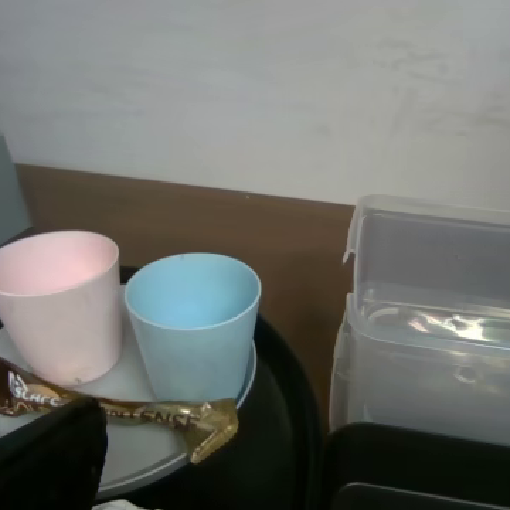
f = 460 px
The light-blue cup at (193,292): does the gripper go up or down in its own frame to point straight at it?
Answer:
Down.
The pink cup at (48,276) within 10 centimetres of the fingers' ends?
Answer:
No.
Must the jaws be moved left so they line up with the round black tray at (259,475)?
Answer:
Yes.
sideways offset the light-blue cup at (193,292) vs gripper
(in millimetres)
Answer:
Left 87 millimetres.
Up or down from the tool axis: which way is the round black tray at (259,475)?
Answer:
Down.
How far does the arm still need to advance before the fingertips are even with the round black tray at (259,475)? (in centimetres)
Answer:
Roughly 11.7 centimetres.
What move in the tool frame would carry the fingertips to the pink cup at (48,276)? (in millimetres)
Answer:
Left 188 millimetres; down 72 millimetres; forward 203 millimetres.
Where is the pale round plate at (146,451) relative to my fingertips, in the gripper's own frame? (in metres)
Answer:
Left 0.102 metres; down 0.142 metres; forward 0.120 metres.
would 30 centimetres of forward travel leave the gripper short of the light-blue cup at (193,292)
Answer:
No.
